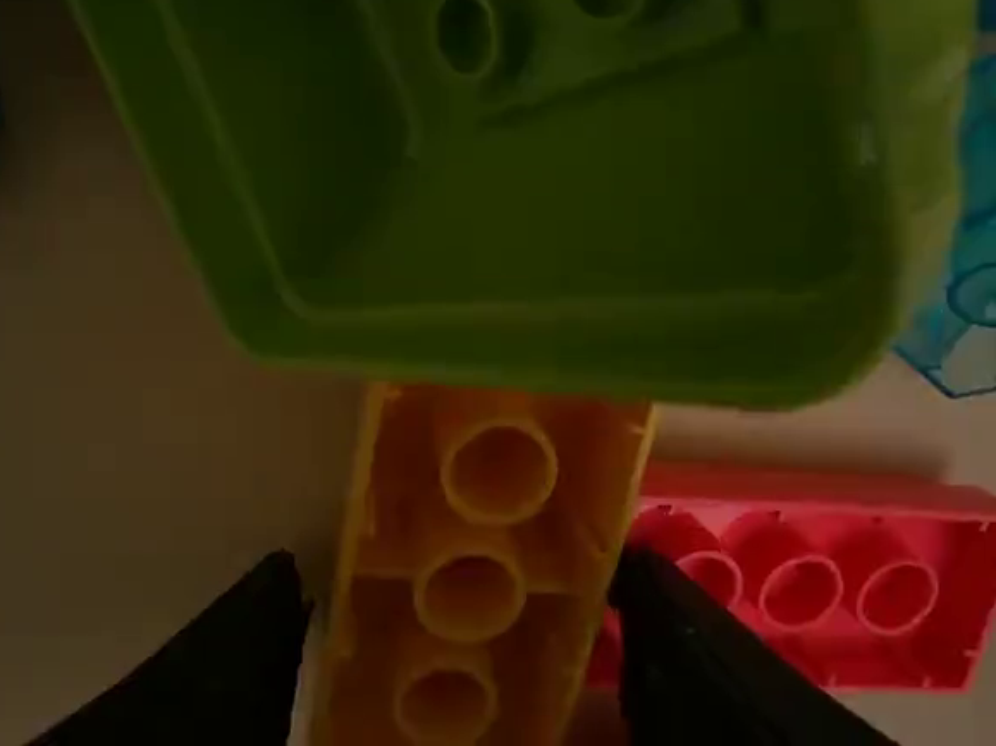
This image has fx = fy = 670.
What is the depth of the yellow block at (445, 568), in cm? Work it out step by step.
Physical size ~ 3.2 cm
Edges: (339, 550), (603, 595)
Apparent size = sqrt((603 - 339)**2 + (595 - 550)**2) = 268 px
Depth = focal length * physical size / apparent size = 670 * 3.2 / 268 = 8.0 cm
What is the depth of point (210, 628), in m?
0.07
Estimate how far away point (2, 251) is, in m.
0.09
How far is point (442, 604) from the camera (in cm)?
7.9
